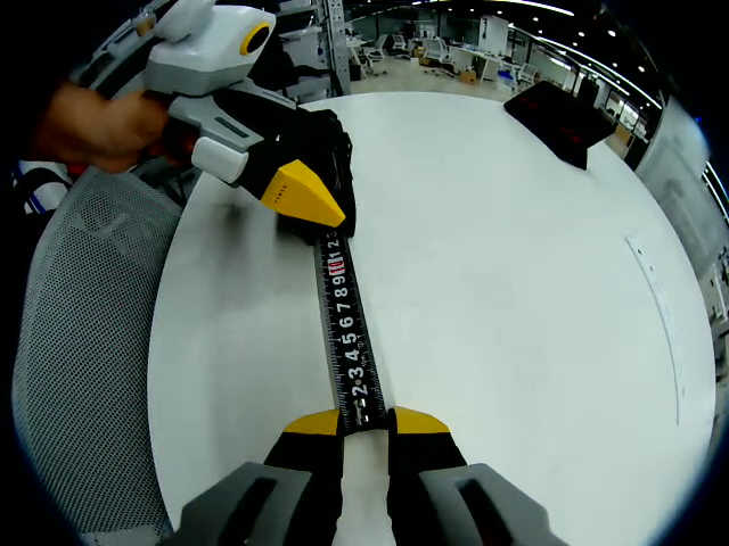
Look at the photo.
Query: need width of the tape measure
Result: Approximately 21 millimeters.
Query: What depth would a depth sensor at the camera report for the tape measure?
Result: Approximately 114 millimeters.
